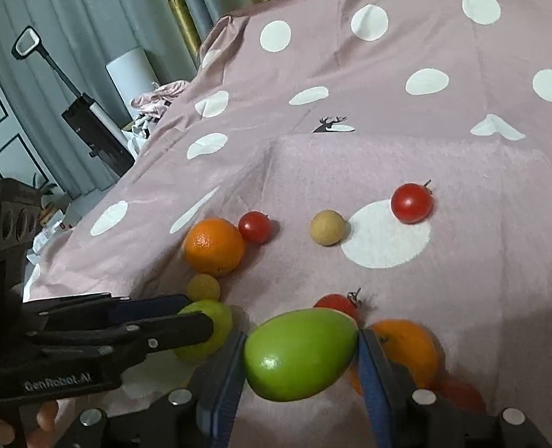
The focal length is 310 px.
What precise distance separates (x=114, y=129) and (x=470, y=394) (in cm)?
152.9

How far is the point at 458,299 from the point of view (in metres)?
0.15

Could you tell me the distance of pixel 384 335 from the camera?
125 millimetres

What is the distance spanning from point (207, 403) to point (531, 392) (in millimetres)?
131

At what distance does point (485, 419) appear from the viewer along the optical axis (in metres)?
0.06

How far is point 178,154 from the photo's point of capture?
49.3 centimetres

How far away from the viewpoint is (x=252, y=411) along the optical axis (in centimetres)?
15.3

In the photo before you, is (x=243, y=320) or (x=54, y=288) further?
(x=54, y=288)

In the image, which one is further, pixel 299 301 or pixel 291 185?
pixel 291 185

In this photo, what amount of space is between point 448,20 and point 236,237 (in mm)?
489

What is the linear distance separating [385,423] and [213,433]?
4.4 cm

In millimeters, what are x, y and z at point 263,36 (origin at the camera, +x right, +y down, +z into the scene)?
(-34, -390, 557)

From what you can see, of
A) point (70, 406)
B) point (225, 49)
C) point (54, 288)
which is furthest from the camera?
point (225, 49)

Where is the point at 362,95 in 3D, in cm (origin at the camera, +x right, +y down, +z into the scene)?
(12.9, -20.3, 44.2)

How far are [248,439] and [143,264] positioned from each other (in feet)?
0.69

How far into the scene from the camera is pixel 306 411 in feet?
0.47

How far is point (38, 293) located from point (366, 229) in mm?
421

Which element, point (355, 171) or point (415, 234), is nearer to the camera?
point (415, 234)

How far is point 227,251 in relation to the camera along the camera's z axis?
0.757 ft

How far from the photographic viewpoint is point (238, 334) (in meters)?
0.11

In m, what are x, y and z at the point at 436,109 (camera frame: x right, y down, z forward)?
(0.201, -0.154, 0.342)

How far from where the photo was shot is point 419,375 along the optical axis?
0.356 feet

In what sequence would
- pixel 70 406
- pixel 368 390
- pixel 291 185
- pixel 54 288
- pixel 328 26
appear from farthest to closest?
pixel 328 26, pixel 54 288, pixel 291 185, pixel 70 406, pixel 368 390
